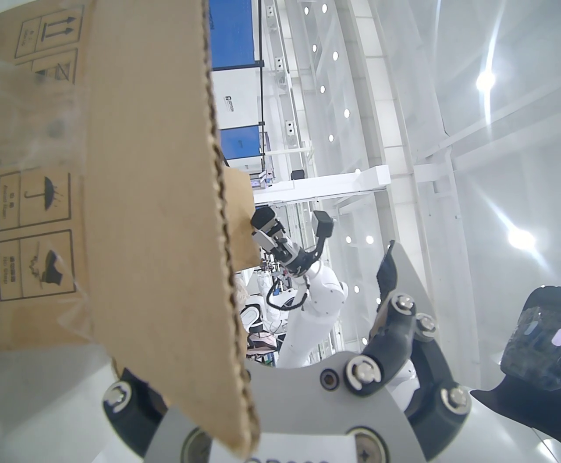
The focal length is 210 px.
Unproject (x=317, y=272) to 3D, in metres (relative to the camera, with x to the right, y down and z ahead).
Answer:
(0.071, 0.091, 0.464)

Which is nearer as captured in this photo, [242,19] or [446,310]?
[242,19]

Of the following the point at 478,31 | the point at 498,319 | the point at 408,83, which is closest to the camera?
the point at 478,31

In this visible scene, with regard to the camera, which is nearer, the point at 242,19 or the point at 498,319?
the point at 242,19

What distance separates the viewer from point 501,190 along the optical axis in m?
3.55

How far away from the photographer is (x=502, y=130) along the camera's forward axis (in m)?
3.36

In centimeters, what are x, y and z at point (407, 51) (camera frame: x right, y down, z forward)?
(272.8, -405.2, 440.7)

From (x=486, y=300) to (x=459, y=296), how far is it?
502 millimetres

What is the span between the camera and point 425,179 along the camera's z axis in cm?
465.3

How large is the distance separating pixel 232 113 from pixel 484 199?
489.8 cm

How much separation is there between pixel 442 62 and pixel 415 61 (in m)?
0.64

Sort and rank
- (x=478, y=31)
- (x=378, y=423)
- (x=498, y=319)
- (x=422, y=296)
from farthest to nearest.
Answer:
(x=498, y=319) → (x=478, y=31) → (x=422, y=296) → (x=378, y=423)

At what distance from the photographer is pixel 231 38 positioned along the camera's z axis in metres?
2.18

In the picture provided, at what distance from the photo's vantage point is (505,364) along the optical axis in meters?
0.35

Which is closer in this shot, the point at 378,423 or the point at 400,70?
the point at 378,423

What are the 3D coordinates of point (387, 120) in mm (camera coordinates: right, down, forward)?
(2404, -2627, 4894)

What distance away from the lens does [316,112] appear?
6.75 m

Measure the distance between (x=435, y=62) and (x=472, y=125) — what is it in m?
1.54

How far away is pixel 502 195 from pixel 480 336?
2.96 m

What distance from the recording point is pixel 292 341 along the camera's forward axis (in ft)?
1.73

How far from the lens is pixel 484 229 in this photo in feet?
12.74

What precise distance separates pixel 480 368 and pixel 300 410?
6.58 meters

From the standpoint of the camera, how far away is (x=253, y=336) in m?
2.15
